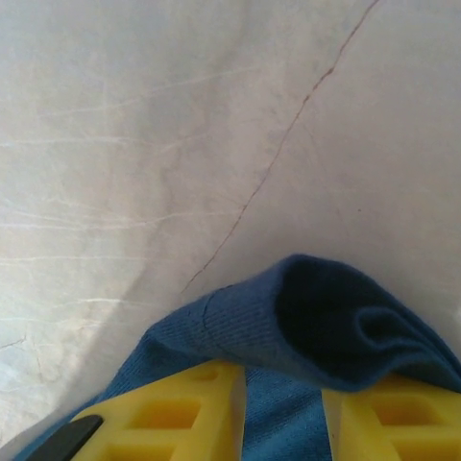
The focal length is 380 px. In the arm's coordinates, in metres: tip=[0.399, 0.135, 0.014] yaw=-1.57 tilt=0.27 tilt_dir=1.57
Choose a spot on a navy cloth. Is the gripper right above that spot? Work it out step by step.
Navy cloth: pixel (309, 326)
Spot straight below the gripper: (287, 365)
Gap right in the picture ≈ 0.007 m
Gap up in the picture ≈ 0.021 m
Picture right, in the arm's axes = (cos(yaw), sin(yaw)) = (cos(-1.57), sin(-1.57)) = (0.001, -1.000)
Picture up, in the arm's axes = (-sin(yaw), cos(yaw)) = (1.000, 0.001)
Move = gap right * picture right + gap up * picture up = 0.007 * (0.001, -1.000) + 0.021 * (1.000, 0.001) = (0.021, -0.007) m
Target = tip + move = (0.399, 0.135) + (0.021, -0.007) = (0.420, 0.128) m
Length of the move = sqrt(0.021^2 + (-0.007)^2) = 0.022 m
Lined up (within 0.02 m)? 0.022 >= 0.02, so no
